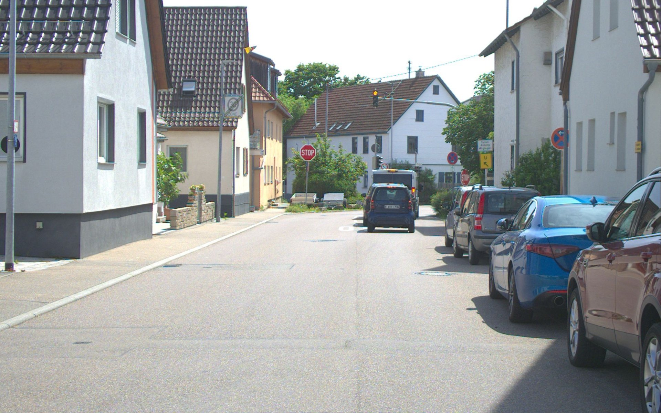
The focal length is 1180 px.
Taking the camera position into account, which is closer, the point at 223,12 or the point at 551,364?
the point at 551,364

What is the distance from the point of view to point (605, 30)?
2685 centimetres

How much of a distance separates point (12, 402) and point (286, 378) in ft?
7.15

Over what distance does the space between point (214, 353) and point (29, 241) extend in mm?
12990

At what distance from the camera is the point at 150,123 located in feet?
96.6

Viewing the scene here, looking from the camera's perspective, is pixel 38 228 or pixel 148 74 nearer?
pixel 38 228

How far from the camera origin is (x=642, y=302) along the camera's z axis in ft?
25.2

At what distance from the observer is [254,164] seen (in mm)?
56038

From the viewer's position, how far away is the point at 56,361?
34.4ft

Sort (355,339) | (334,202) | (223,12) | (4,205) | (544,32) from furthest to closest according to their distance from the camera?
(334,202) → (223,12) → (544,32) → (4,205) → (355,339)

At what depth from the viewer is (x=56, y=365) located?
10118 mm

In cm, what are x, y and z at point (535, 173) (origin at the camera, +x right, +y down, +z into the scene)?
(665, -90, 3777)

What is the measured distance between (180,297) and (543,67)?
25.4 m

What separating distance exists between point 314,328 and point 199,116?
129ft

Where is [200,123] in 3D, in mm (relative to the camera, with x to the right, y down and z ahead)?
(-5528, -3380, 51008)

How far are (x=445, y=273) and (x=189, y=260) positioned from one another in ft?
20.2

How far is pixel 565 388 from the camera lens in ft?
29.8

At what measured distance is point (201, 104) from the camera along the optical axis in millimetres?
51904

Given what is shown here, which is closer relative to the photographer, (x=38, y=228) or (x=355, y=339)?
(x=355, y=339)

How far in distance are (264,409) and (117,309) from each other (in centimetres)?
708

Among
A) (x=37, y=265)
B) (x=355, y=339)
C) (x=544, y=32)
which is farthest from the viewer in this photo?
(x=544, y=32)

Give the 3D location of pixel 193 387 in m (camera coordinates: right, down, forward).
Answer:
(-1.01, 1.39, 8.91)

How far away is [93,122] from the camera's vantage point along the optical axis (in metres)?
22.8
